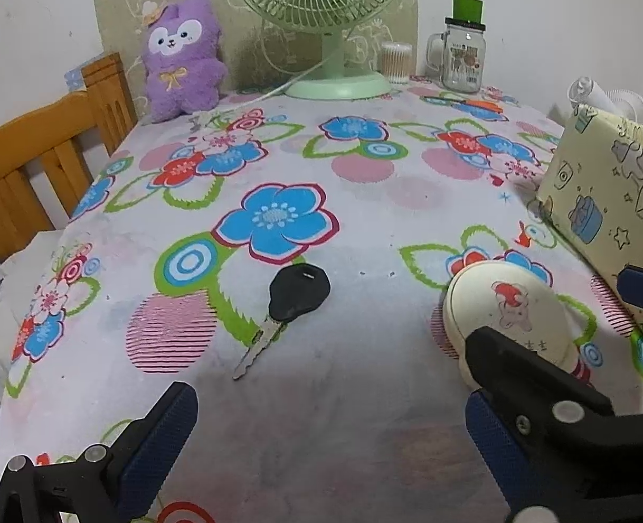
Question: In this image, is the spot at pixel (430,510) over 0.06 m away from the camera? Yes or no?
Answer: yes

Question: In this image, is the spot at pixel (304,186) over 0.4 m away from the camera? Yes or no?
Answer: no

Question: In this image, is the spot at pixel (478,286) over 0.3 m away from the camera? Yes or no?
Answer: no

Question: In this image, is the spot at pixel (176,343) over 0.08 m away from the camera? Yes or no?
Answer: yes

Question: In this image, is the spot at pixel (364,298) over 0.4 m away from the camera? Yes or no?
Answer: no

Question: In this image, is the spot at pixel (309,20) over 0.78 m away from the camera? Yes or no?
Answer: no

